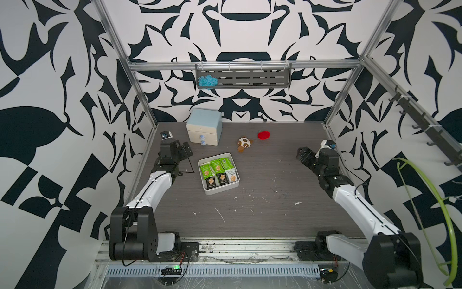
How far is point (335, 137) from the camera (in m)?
1.194
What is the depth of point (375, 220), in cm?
45.6
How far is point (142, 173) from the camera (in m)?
0.992
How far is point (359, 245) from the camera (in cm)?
53.6
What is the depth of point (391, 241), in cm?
40.6
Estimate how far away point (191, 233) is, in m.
0.811
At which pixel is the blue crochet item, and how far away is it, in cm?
(209, 82), 92.0 cm
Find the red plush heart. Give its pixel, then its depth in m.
(263, 135), 1.141 m
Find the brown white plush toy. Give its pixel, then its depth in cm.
(244, 142), 108.0 cm
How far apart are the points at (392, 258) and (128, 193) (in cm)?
106.3
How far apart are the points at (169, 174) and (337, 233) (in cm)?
63.5
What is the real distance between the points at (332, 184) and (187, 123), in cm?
74.7
